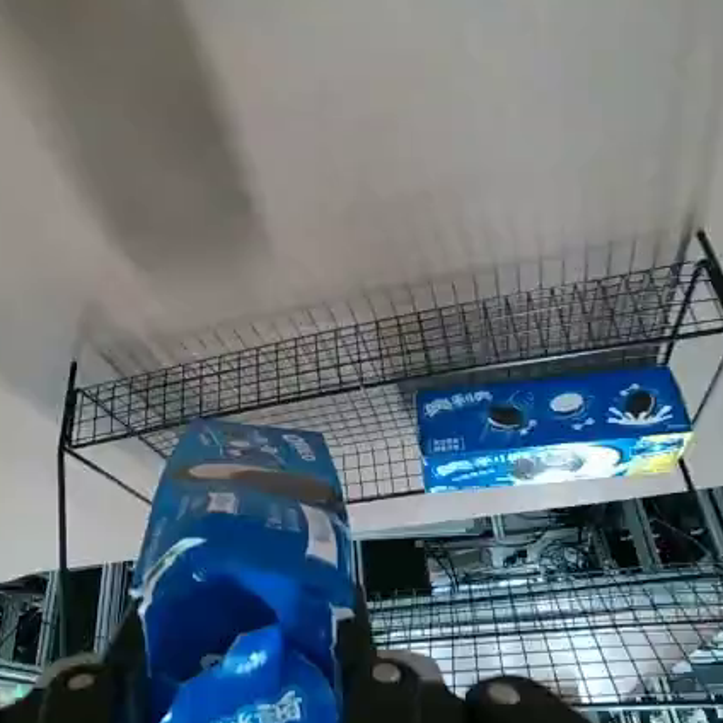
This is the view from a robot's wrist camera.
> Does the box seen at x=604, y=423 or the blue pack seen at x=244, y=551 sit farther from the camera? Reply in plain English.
That's the box.
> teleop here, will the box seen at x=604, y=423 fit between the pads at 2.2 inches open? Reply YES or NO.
NO
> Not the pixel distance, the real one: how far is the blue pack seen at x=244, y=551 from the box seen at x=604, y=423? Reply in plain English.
Roughly 14.2 inches in a straight line.
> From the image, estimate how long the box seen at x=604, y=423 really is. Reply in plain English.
Best guess, 6.7 inches.
